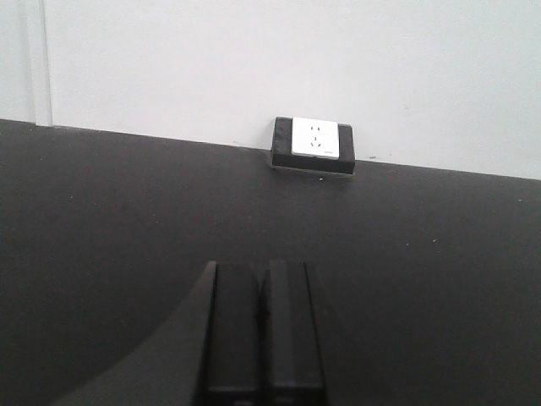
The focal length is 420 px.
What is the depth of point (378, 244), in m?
0.516
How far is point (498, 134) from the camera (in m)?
0.808
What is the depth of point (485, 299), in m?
0.435
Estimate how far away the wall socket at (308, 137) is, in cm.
76.9
